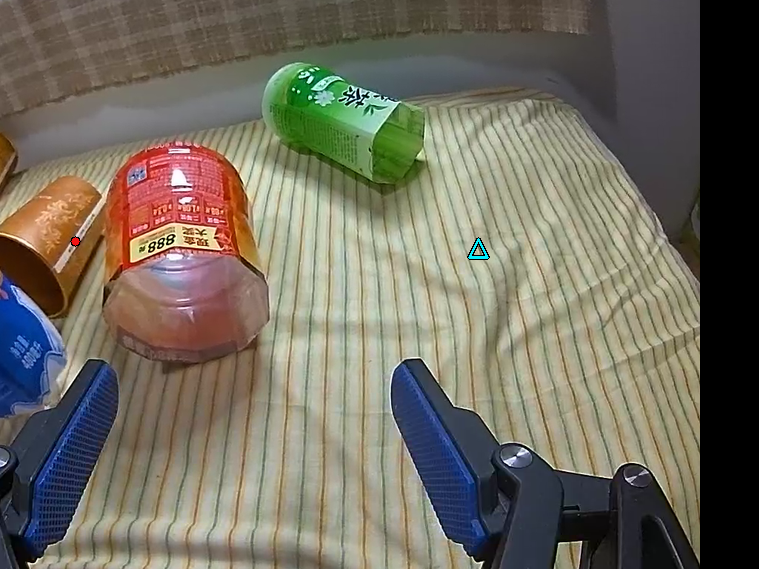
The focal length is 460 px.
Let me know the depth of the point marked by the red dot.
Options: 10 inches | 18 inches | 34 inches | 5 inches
10 inches
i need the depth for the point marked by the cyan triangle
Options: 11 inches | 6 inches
11 inches
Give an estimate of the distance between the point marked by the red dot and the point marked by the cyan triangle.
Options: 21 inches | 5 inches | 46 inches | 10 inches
10 inches
